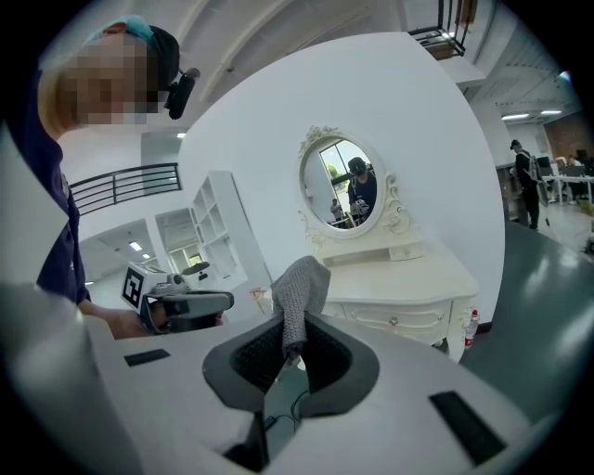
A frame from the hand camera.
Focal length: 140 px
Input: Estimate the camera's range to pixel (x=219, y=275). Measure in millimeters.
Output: 1702 millimeters
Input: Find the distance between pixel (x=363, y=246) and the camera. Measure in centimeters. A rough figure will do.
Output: 72 centimeters
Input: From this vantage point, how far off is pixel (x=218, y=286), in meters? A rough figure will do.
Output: 1.38 meters
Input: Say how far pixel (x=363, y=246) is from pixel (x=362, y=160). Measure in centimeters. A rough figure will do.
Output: 47 centimeters
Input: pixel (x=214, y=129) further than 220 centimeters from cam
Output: no
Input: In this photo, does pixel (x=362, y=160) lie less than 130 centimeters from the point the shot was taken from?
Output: yes
